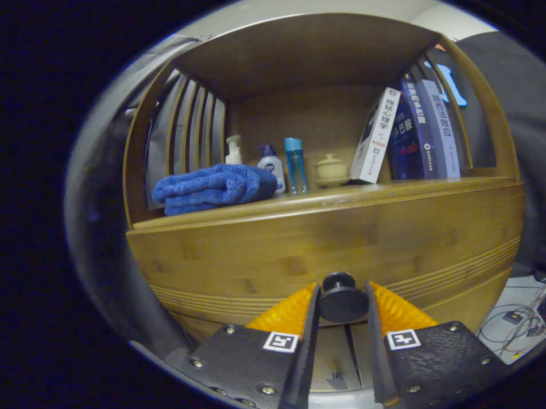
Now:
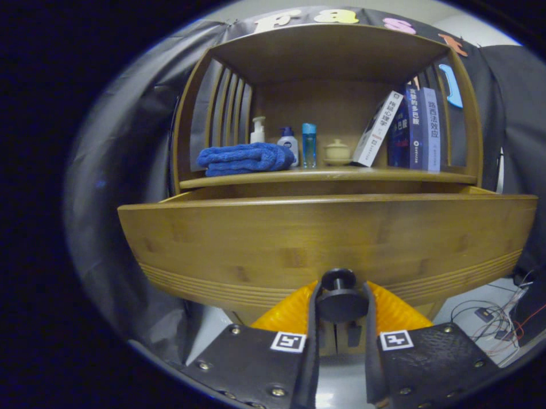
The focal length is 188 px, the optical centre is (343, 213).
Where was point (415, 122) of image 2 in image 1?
[421, 121]
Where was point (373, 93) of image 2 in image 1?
[363, 97]
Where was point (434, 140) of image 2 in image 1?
[448, 139]
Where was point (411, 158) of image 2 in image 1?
[425, 165]
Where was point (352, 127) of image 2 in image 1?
[345, 139]
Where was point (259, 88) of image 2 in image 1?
[234, 104]
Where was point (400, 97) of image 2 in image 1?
[397, 93]
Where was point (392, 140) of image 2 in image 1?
[394, 148]
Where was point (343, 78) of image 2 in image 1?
[325, 85]
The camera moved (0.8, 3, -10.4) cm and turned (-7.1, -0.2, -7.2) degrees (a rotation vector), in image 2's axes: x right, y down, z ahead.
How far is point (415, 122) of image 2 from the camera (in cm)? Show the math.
Same point in image 1: (421, 121)
Lens distortion: too large to triangulate
Depth ≈ 38.3 cm
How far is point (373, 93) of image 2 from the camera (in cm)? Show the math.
Same point in image 1: (363, 97)
Lens distortion: too large to triangulate
Depth ≈ 52.1 cm
